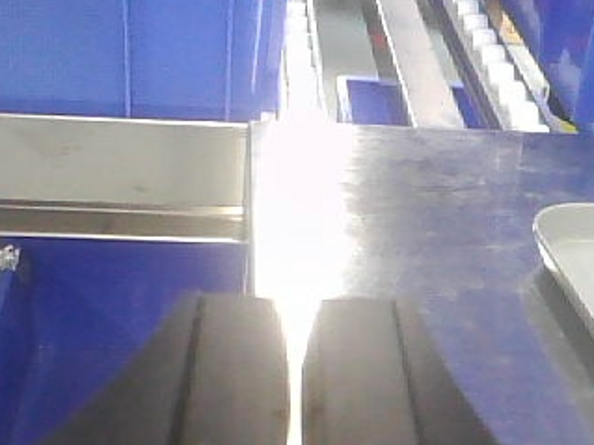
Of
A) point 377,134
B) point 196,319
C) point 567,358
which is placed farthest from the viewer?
point 377,134

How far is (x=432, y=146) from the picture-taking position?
1.799ft

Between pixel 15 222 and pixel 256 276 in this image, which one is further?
pixel 15 222

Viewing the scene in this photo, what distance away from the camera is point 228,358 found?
0.111m

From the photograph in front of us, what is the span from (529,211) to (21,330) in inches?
30.77

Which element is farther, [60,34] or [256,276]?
[60,34]

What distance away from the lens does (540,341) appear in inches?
15.42

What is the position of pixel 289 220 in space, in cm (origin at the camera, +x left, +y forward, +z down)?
(0.4, 46.0, -0.1)

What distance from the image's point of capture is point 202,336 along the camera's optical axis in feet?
0.379

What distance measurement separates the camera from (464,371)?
373mm

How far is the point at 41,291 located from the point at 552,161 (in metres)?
0.772

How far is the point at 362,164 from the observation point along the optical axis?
0.517 m

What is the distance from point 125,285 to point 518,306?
89.4 cm

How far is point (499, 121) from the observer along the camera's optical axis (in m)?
0.672

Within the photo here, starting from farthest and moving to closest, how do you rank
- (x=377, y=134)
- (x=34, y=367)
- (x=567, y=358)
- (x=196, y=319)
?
(x=34, y=367) > (x=377, y=134) > (x=567, y=358) > (x=196, y=319)

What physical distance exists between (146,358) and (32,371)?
1.082m

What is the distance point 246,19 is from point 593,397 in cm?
30.7

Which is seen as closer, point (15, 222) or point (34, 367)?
point (15, 222)

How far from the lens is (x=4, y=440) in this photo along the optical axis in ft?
3.455

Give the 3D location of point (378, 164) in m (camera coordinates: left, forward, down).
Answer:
(-0.046, 0.519, -0.033)

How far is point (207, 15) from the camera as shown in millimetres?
558

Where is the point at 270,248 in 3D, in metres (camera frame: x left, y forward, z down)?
(0.012, 0.436, 0.012)

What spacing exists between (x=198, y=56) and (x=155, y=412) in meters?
0.499
